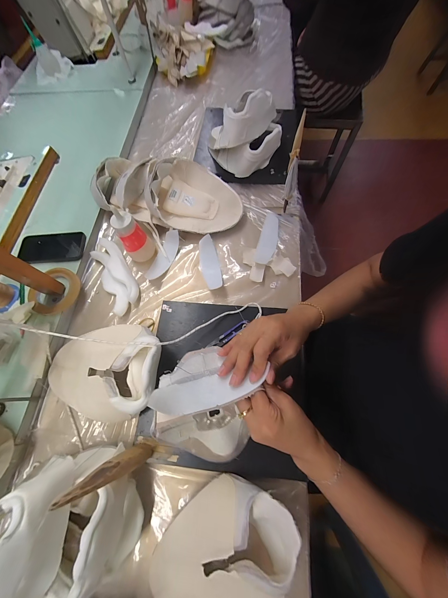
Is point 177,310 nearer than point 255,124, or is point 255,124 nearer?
point 177,310

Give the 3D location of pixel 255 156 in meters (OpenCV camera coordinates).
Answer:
(0.080, -0.361, 0.573)

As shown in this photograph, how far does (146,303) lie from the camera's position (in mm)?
528

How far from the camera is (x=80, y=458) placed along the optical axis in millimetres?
401

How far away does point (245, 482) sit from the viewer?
14.20 inches

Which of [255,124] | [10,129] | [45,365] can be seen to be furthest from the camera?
[10,129]

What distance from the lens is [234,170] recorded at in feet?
2.012

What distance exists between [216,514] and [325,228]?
145.6 centimetres

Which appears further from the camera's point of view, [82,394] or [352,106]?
[352,106]

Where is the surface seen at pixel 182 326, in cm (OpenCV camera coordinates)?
(-8.8, 5.8, 47.9)

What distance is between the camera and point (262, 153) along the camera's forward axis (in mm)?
576

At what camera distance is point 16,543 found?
25.5cm

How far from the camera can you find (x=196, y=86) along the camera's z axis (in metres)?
0.841

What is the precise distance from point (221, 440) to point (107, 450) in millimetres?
200

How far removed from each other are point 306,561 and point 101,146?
1.418 m

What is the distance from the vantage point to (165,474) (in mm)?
407

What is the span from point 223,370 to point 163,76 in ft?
3.706

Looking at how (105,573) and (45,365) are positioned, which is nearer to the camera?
(105,573)

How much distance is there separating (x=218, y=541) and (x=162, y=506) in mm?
111

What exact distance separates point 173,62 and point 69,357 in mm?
1017

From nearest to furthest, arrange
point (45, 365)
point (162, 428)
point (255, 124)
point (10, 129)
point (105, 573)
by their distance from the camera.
point (162, 428)
point (105, 573)
point (45, 365)
point (255, 124)
point (10, 129)

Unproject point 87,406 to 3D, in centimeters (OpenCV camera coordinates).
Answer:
(-25.0, 19.6, 41.2)

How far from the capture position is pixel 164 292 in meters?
0.544
